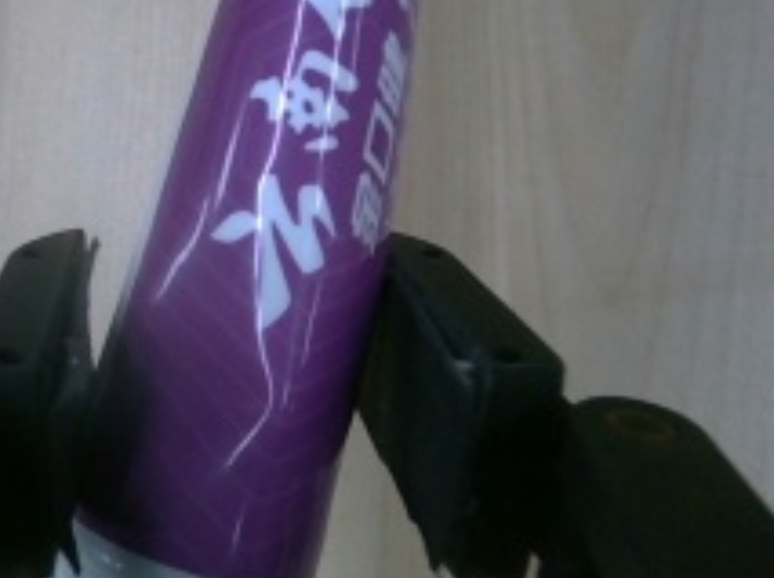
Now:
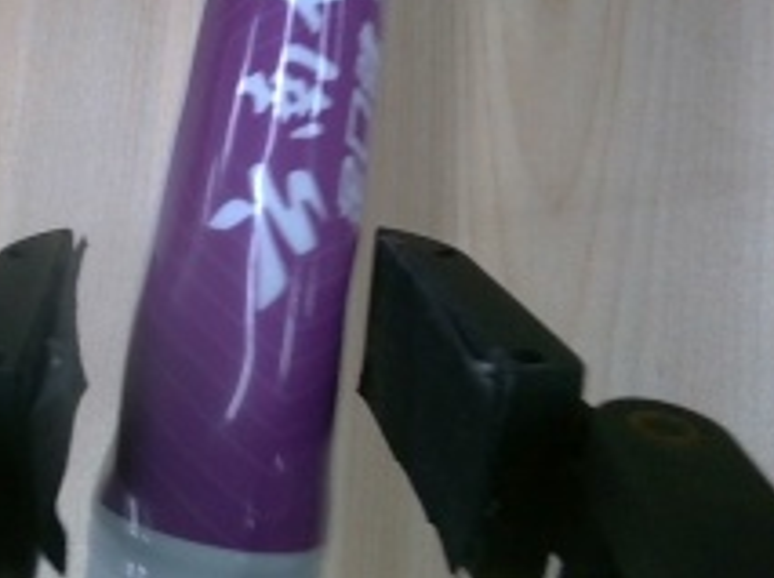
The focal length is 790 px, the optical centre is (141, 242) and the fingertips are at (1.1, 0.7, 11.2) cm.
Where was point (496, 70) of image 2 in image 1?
[539, 136]
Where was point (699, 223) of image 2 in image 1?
out of view
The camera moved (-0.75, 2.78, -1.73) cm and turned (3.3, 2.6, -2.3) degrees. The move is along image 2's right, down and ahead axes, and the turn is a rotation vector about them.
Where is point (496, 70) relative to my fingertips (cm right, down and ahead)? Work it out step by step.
In image 1: (539, 136)
Lens distortion: small
With the camera's turn undone = (539, 136) rotated by (-3.3, -2.6, 2.3) degrees = (496, 199)
Disparity in y = 199 − 70 = 129 px
Pixels from centre = 199 − 242 = -43 px
Depth = (focal length × move down − pixels from centre × move ahead) / disparity = (790 × 2.78 − (-43) × (-1.73)) / 129 = (2196.2 − 74.39) / 129 = 2121.81 / 129 = 16.4 cm
Right of the camera = (x − centre x) × depth / focal length = (496 − 141) × 16.4 / 790 = 7.4 cm
Down from the camera = (y − centre y) × depth / focal length = (70 − 242) × 16.4 / 790 = -3.6 cm
Offset = (right, down, depth) − fingertips = (7.4, -3.6, 16.4) − (1.1, 0.7, 11.2) = (6.3, -4.3, 5.2) cm
Between the fingers? no
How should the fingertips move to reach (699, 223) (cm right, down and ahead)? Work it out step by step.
In image 1: out of view, so can't triangulate
Depth ≈ 15.4 cm
Right of the camera = (x − centre x) × depth / focal length = (699 − 141) × 15.4 / 790 = 10.9 cm
Down from the camera = (y − centre y) × depth / focal length = (223 − 242) × 15.4 / 790 = -0.4 cm
Offset = (right, down, depth) − fingertips = (10.9, -0.4, 15.4) − (1.1, 0.7, 11.2) = (9.8, -1.1, 4.2) cm
Between the fingers? no
